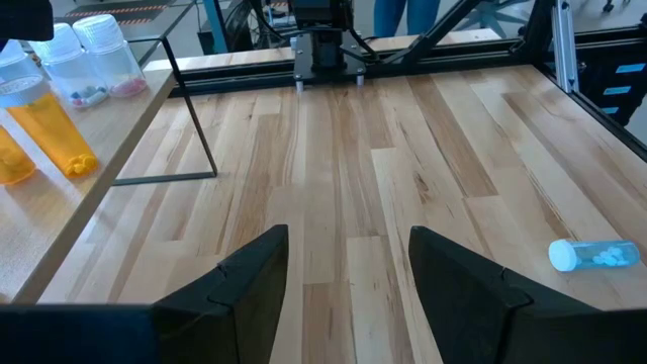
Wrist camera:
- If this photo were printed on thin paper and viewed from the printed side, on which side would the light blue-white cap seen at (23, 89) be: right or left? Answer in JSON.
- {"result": "left"}
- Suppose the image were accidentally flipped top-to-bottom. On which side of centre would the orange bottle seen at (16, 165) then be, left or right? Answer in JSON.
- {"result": "left"}
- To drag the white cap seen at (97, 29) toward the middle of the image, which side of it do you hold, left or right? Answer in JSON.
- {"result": "right"}
